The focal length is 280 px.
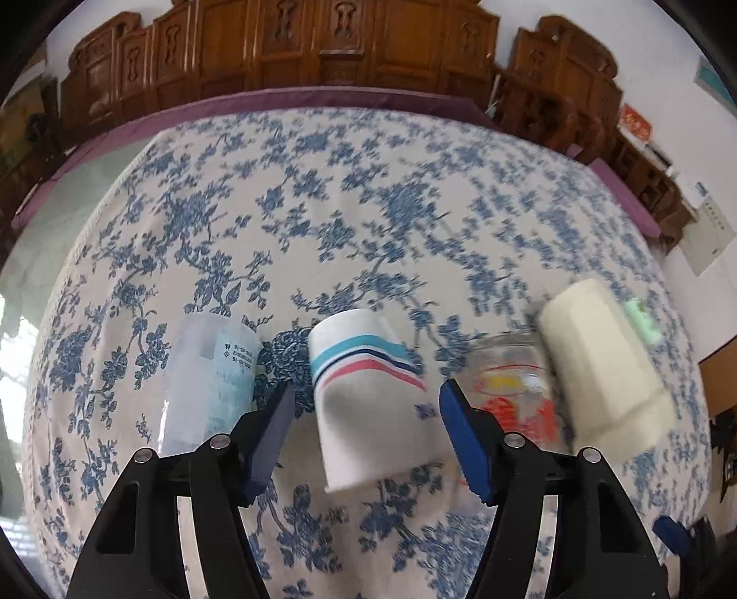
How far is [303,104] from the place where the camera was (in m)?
0.67

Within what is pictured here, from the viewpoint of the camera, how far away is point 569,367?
16.5cm

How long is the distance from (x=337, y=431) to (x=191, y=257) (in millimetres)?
205

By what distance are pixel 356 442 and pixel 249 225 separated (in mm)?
217

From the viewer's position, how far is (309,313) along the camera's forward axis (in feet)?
0.67

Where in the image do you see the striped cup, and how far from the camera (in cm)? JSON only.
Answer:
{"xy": [363, 396], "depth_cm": 12.2}

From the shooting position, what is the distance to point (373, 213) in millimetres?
266

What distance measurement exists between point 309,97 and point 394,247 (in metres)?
0.81

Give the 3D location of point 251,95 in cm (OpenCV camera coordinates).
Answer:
(-41.3, -76.8, 71.8)

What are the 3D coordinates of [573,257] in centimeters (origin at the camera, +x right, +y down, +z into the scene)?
(25.5, -6.9, 28.0)

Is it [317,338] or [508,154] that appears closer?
[317,338]

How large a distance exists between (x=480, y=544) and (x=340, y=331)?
0.17 meters

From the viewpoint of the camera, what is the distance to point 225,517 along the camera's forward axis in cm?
4.5

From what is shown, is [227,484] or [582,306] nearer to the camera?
[227,484]

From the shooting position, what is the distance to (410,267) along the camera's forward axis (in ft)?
0.77

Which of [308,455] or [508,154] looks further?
[508,154]

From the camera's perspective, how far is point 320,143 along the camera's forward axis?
33.0 cm

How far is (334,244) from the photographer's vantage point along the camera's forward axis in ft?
0.78
